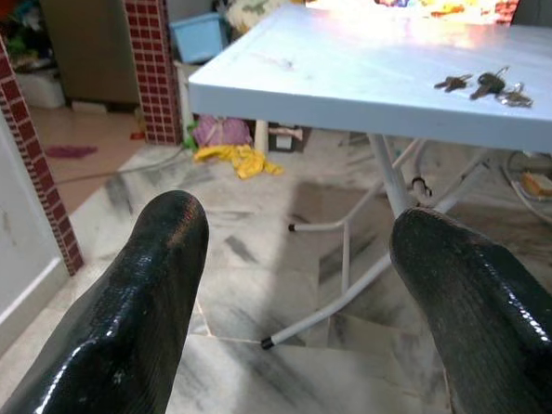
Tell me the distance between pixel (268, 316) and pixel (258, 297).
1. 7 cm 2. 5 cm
1
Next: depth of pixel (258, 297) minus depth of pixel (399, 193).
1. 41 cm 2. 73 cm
1
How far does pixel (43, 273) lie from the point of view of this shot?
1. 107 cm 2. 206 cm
1
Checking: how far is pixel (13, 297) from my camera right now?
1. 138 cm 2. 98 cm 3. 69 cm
2
